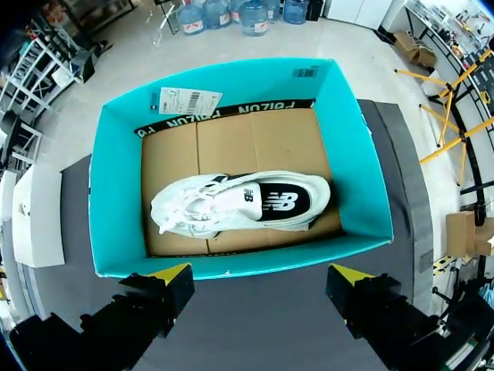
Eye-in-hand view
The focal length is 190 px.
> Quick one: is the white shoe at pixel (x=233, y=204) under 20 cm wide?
Yes.
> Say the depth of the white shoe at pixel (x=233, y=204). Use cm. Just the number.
25.0
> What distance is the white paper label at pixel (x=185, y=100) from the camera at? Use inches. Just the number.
11.0
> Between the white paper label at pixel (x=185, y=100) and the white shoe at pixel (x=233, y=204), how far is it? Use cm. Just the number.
20.7
